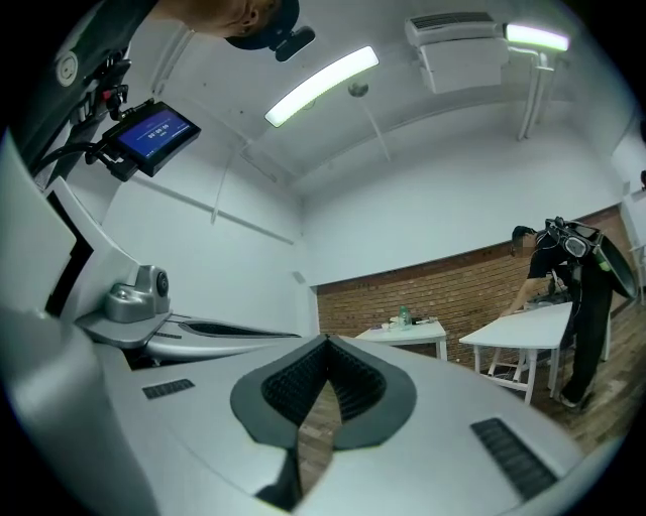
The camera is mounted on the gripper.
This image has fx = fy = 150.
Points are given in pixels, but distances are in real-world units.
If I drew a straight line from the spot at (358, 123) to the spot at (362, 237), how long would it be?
Around 1.56 metres, point to point.

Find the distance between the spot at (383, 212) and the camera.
That's 1.85 metres.

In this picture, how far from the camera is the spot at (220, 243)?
Looks like 1.38 metres.

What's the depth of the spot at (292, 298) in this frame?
It's roughly 2.03 metres from the lens.

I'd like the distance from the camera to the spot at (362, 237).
The depth is 1.93 metres.

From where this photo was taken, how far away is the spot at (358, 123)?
Depth: 1.60 metres.

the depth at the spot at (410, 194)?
About 1.70 metres from the camera.

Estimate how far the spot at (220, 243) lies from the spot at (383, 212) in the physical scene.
The distance is about 1.93 metres.

